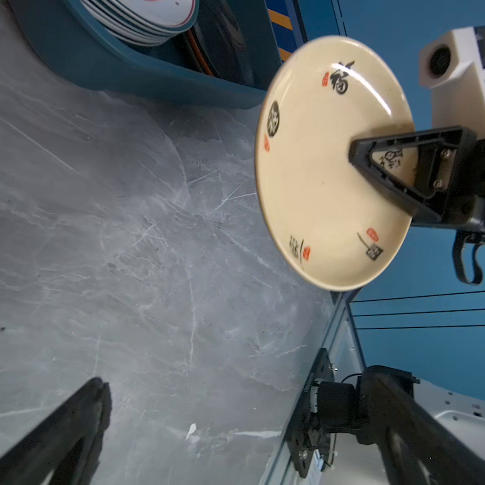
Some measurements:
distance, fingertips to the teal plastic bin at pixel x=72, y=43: 8.3 in
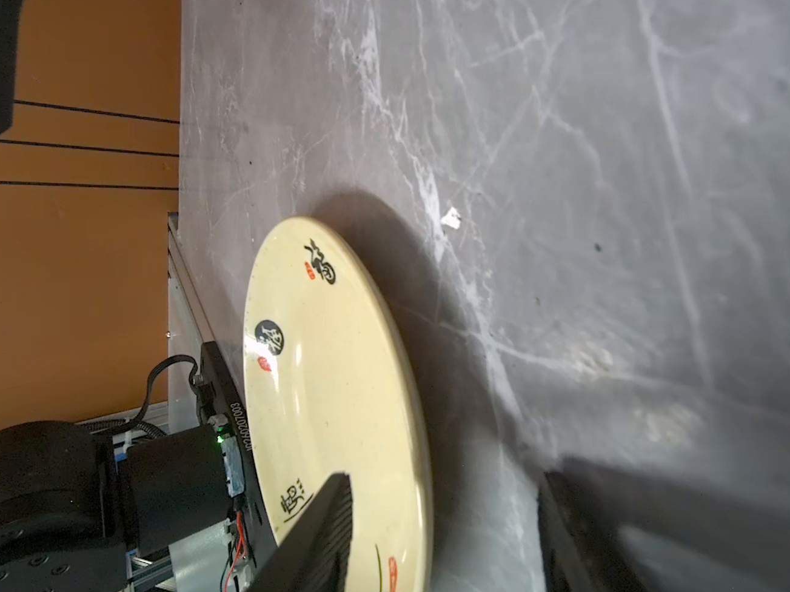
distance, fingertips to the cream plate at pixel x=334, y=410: 3.8 in
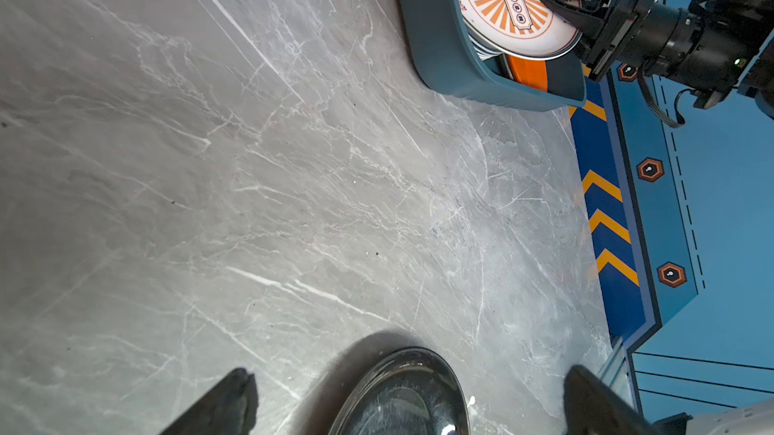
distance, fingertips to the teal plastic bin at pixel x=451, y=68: 10.0 in
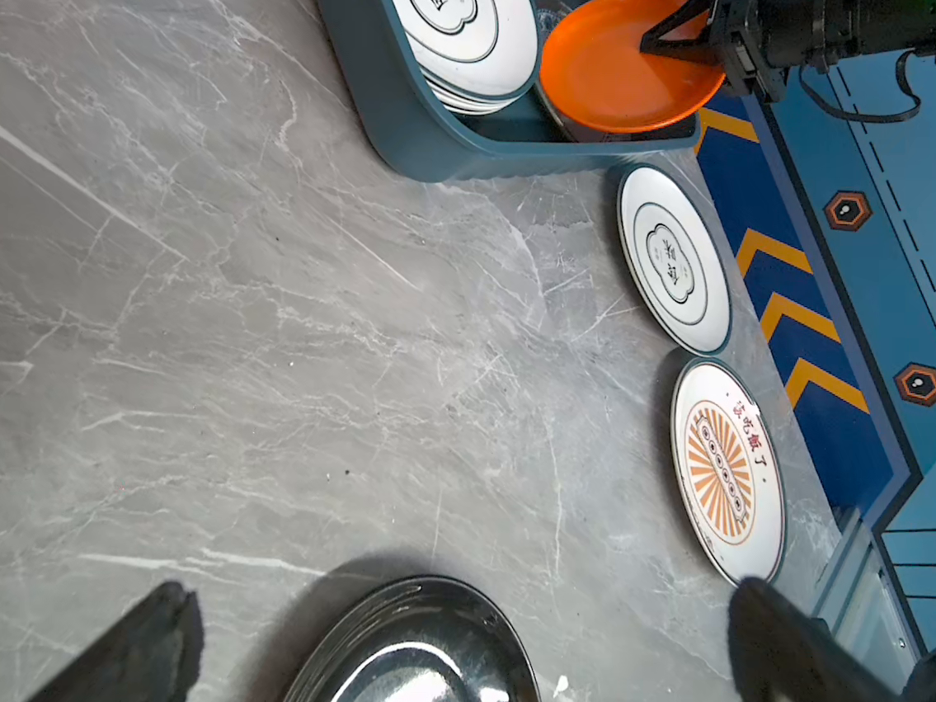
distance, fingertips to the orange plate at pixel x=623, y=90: 16.9 in
